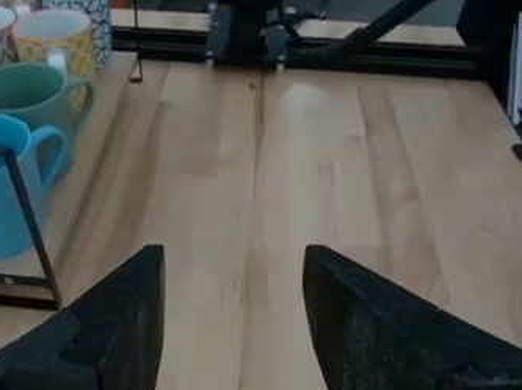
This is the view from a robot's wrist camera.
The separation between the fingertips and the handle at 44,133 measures 358 mm.
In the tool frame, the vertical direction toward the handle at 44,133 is down.
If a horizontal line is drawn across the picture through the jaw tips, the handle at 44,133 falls above it.
